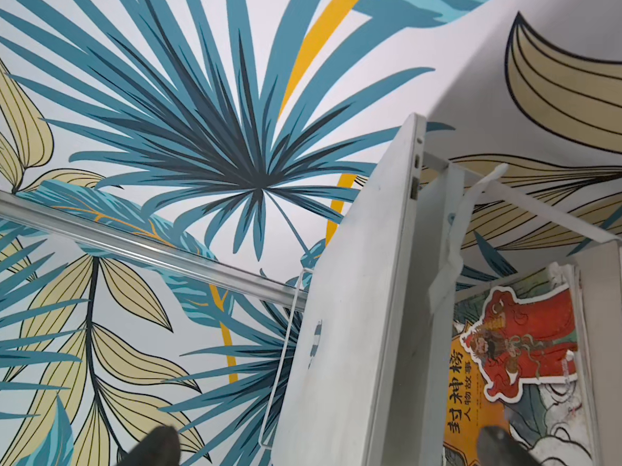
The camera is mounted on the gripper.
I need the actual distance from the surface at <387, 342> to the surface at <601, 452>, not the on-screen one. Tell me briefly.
Estimated: 17.4 cm.
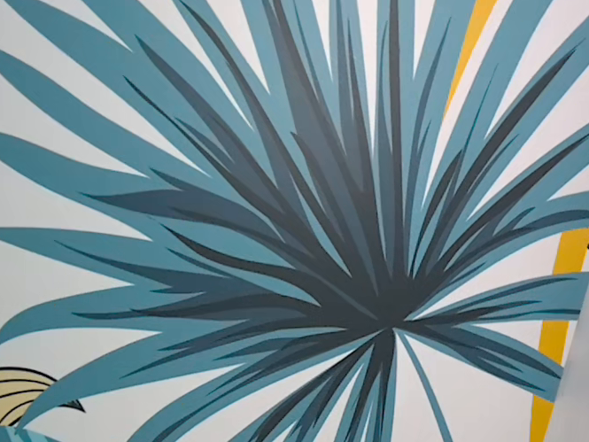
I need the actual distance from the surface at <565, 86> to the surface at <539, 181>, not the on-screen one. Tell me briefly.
Estimated: 4.8 cm.
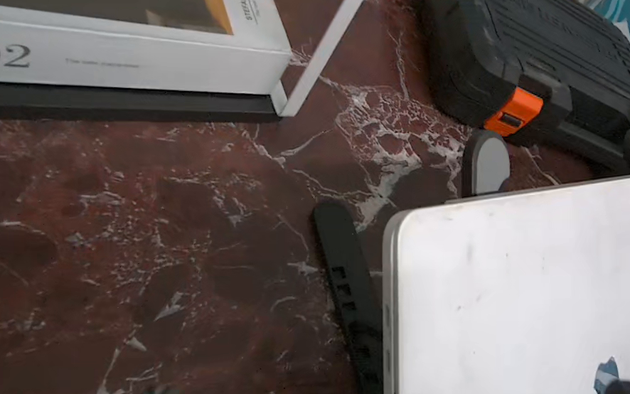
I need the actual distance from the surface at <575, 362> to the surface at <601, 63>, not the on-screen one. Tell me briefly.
Estimated: 43.4 cm.
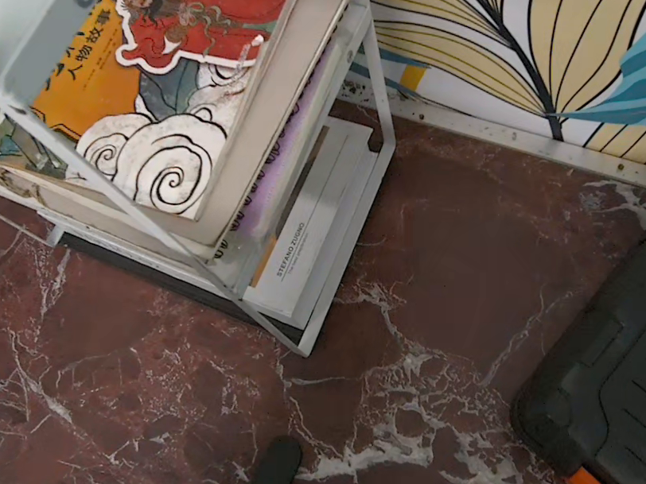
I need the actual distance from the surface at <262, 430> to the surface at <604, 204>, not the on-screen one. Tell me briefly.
Estimated: 34.8 cm.
